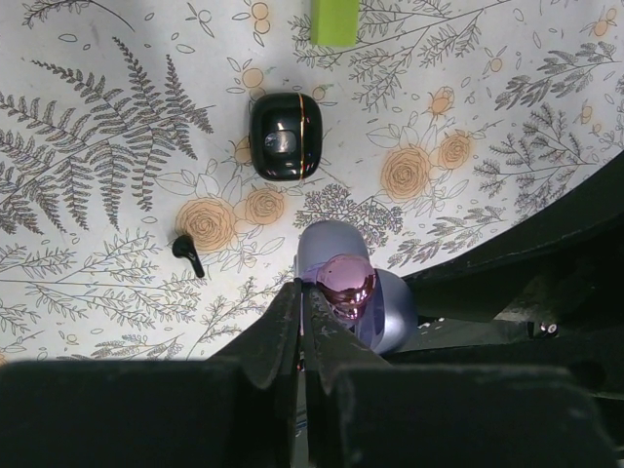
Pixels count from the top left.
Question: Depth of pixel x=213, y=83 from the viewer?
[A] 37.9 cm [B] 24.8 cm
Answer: [B] 24.8 cm

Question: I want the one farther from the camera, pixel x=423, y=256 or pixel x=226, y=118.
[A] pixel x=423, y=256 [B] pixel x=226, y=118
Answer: [A] pixel x=423, y=256

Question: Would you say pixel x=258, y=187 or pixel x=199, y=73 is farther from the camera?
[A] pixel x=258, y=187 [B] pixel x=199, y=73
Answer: [A] pixel x=258, y=187

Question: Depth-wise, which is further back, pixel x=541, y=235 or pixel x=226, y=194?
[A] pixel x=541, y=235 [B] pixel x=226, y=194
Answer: [B] pixel x=226, y=194

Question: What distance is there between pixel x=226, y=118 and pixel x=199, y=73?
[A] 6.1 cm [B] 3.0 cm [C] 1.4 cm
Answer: [B] 3.0 cm

